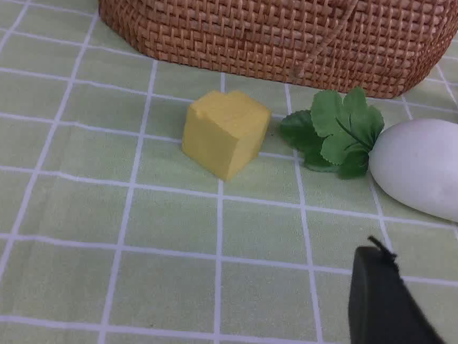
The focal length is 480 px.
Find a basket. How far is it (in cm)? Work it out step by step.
Location: (338, 26)
Edge pixels: (113, 29), (457, 29)
Span in the image = 457 - 113 = 344 px
Real span: about 23.6 cm
Depth = focal length * real span / span in the image = 480 * 23.6 / 344 = 32.9 cm
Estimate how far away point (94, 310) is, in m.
0.190
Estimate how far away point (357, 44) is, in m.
0.318
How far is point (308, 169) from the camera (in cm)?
28.2
